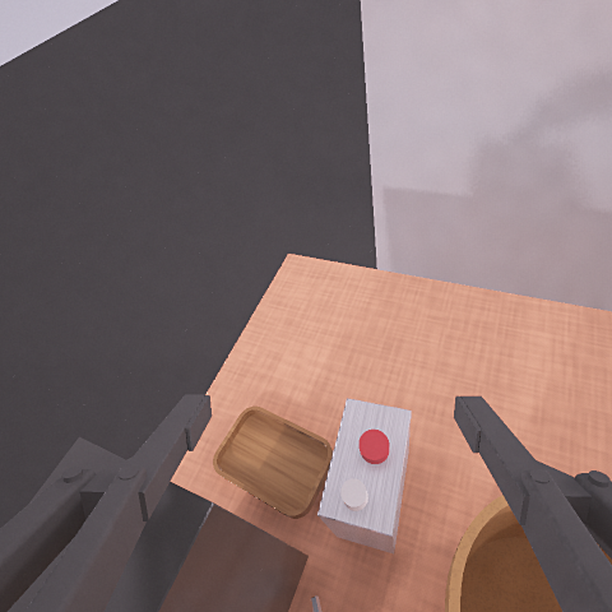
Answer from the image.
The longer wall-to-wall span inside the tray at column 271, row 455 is 0.07 meters.
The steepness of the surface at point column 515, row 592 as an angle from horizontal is 0 degrees.
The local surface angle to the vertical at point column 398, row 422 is 90 degrees.
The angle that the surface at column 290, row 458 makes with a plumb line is 90 degrees.
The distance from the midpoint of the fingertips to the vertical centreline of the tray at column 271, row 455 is 0.07 meters.
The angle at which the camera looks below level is 51 degrees.
